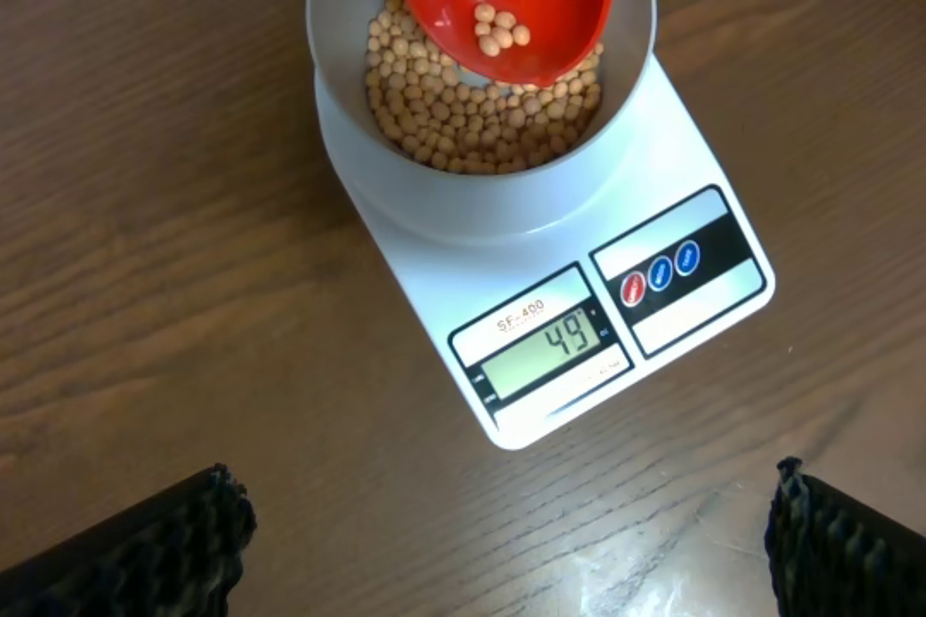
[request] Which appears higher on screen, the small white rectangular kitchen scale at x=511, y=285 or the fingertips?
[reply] the small white rectangular kitchen scale at x=511, y=285
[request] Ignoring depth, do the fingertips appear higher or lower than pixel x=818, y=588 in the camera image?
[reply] higher
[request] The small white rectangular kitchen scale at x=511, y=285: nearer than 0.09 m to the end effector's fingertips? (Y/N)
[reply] N
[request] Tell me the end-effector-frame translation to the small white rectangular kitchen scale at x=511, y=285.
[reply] 0.001 m to the right, 0.026 m down, 0.155 m forward
